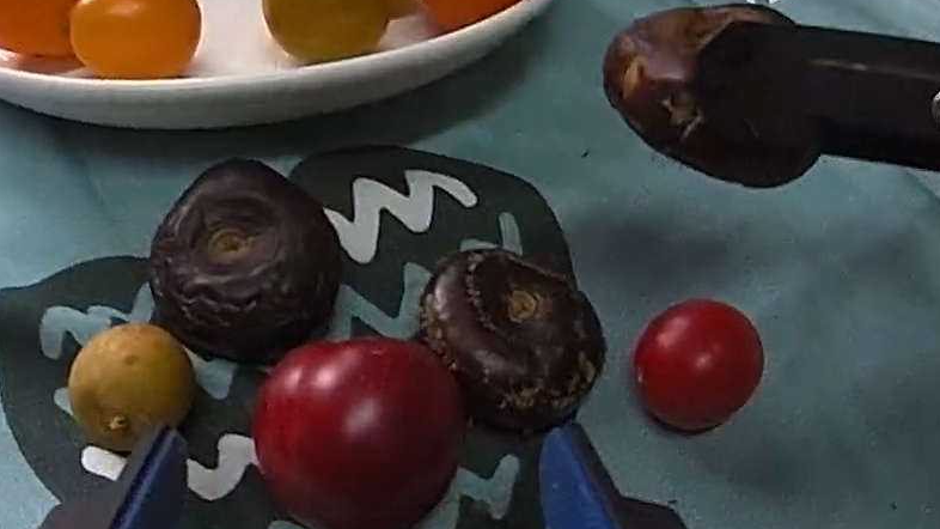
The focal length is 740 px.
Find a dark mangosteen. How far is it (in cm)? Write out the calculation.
Position in the image: (244, 261)
Edges: (169, 211), (324, 327)
Apparent size = √((324 − 169)² + (327 − 211)²) = 194 px
Real size ≈ 4.5 cm
Depth = focal length × real size ÷ apparent size = 740 × 4.5 ÷ 194 = 17.2 cm
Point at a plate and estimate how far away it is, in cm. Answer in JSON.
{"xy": [205, 99], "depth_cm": 17.4}
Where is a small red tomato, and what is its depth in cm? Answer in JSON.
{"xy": [696, 358], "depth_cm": 14.4}
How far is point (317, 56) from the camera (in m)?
0.209
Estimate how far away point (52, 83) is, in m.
0.171
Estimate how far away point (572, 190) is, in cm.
20.1
